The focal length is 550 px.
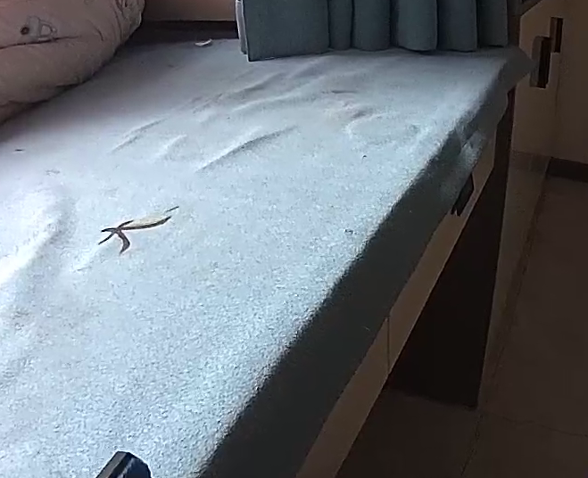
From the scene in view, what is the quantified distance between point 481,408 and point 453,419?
7.0 cm

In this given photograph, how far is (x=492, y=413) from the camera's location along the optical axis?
43.38 inches

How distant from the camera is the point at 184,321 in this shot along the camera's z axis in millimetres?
250

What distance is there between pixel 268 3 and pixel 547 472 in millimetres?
983

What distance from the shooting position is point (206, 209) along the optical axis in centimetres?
34.7

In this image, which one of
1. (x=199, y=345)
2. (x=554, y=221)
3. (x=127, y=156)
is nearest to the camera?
(x=199, y=345)

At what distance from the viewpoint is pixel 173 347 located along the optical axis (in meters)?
0.236

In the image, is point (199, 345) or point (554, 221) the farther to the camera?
point (554, 221)

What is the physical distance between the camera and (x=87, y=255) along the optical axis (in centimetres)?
31.3

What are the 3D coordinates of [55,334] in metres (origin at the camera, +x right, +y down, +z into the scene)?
(-0.119, 0.043, 0.253)

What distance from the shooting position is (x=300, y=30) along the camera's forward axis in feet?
2.286

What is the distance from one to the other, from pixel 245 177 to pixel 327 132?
0.094m

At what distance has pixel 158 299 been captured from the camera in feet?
0.876

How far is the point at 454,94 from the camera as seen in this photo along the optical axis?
51.5cm

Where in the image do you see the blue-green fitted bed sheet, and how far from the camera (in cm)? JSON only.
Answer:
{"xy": [223, 288], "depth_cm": 27.0}

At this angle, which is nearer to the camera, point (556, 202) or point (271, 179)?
point (271, 179)

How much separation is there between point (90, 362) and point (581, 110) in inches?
84.53

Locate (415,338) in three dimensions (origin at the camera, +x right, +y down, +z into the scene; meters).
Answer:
(0.251, 0.206, 1.114)
